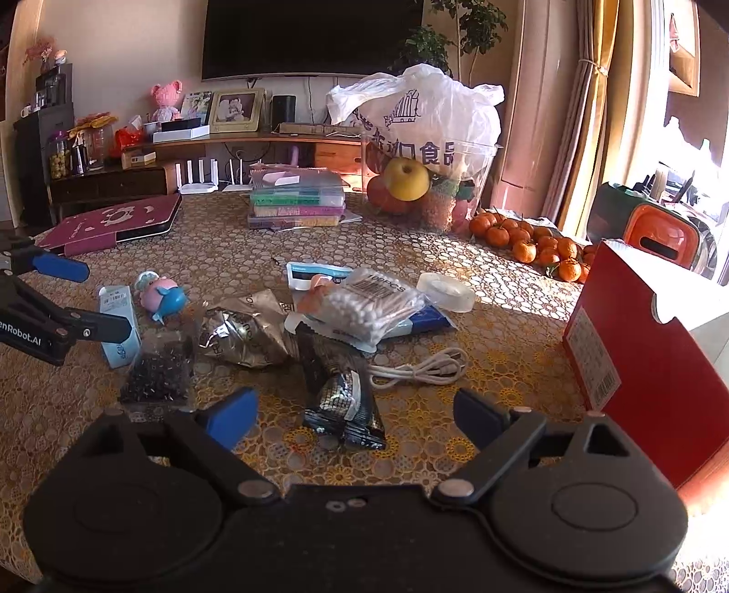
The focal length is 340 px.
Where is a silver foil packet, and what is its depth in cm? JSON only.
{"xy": [241, 330], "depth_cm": 22.2}
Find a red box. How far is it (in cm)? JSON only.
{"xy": [646, 334], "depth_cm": 15.9}
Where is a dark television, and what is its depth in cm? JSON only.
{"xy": [262, 38], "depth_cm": 131.8}
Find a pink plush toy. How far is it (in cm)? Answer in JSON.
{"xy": [165, 95], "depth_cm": 147.1}
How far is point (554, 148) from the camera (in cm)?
120.5
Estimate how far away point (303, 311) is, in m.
0.28
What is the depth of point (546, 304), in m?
0.34
